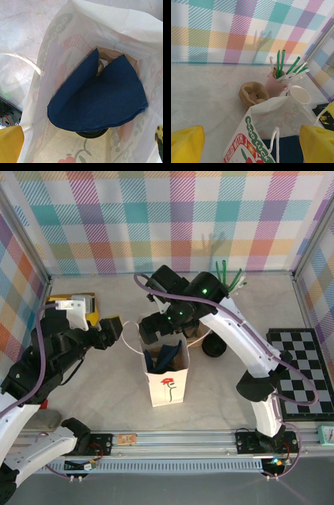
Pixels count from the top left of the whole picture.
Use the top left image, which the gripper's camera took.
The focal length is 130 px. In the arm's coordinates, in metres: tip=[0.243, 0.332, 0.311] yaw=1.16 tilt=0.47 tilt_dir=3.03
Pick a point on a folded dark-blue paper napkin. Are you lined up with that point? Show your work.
Folded dark-blue paper napkin: at (98, 102)
Spot straight below the gripper: (100, 100)
Offset right in the picture ≈ -0.004 m
Offset up in the picture ≈ -0.003 m
Picture right, in the arm's axes = (cos(yaw), sin(yaw)) = (cos(1.16), sin(1.16)) = (0.399, 0.917)
Picture up, in the arm's axes = (-sin(yaw), cos(yaw)) = (-0.917, 0.399)
Move = offset right × picture right + offset up × picture up = -0.004 × (0.399, 0.917) + (-0.003) × (-0.917, 0.399) = (0.001, -0.005) m
Target = tip + move = (0.243, 0.332) + (0.001, -0.005) = (0.244, 0.327) m
Length of the move = √(0.001² + (-0.005)²) = 0.005 m
Lined up (within 0.02 m)? 0.005 < 0.02, so yes
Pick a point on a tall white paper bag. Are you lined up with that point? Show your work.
Tall white paper bag: at (57, 44)
Spot straight below the gripper: (100, 100)
Offset right in the picture ≈ -0.043 m
Offset up in the picture ≈ 0.078 m
Picture right, in the arm's axes = (cos(yaw), sin(yaw)) = (cos(1.16), sin(1.16)) = (0.399, 0.917)
Picture up, in the arm's axes = (-sin(yaw), cos(yaw)) = (-0.917, 0.399)
Move = offset right × picture right + offset up × picture up = -0.043 × (0.399, 0.917) + 0.078 × (-0.917, 0.399) = (-0.089, -0.008) m
Target = tip + move = (0.243, 0.332) + (-0.089, -0.008) = (0.154, 0.324) m
Length of the move = √((-0.089)² + (-0.008)²) = 0.089 m
Lined up (within 0.02 m)? 0.089 ≥ 0.02, so no
